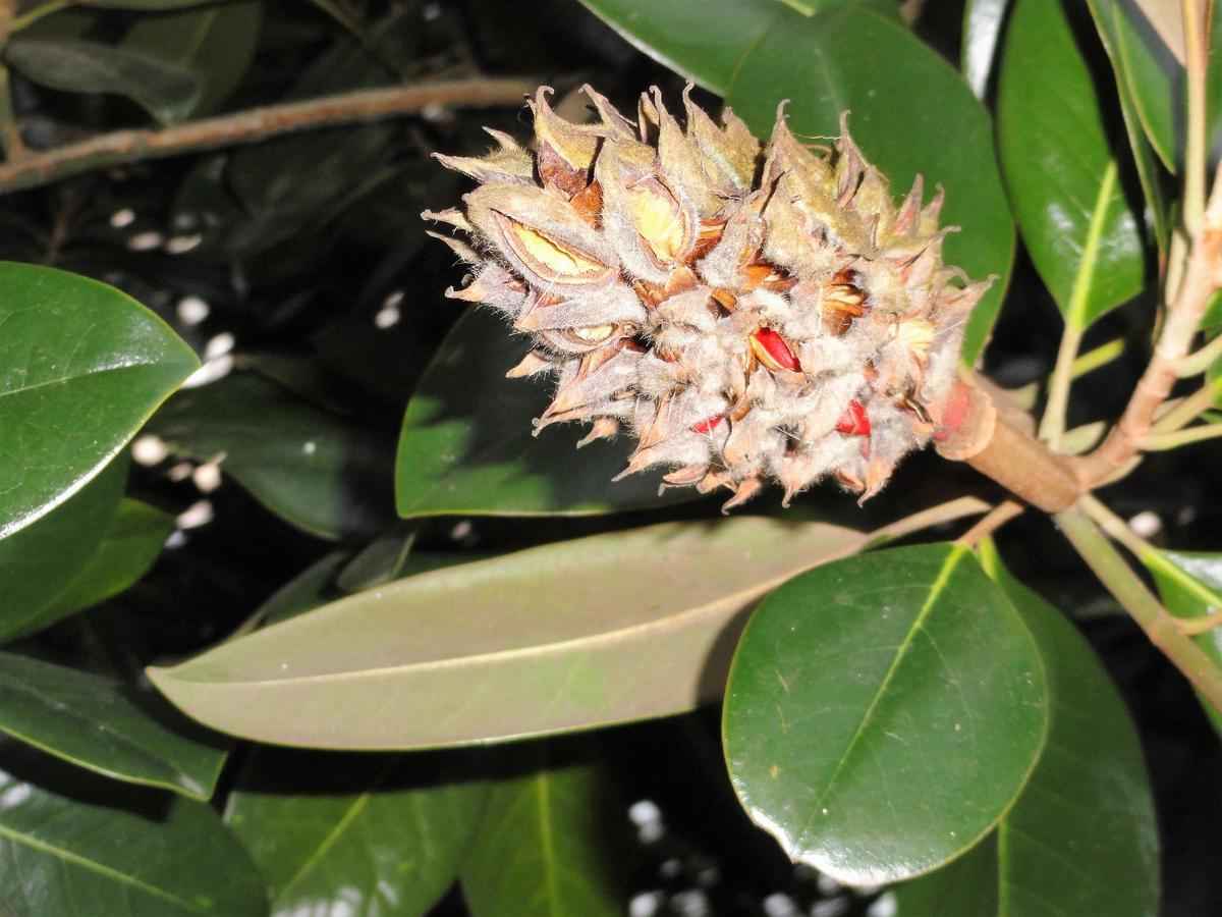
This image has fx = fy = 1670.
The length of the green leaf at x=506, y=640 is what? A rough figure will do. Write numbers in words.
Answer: fourteen centimetres
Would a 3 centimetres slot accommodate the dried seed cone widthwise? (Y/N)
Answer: N
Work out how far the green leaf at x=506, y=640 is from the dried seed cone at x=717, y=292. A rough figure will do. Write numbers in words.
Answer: eleven centimetres
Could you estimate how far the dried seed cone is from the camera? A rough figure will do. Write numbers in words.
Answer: twenty-four centimetres
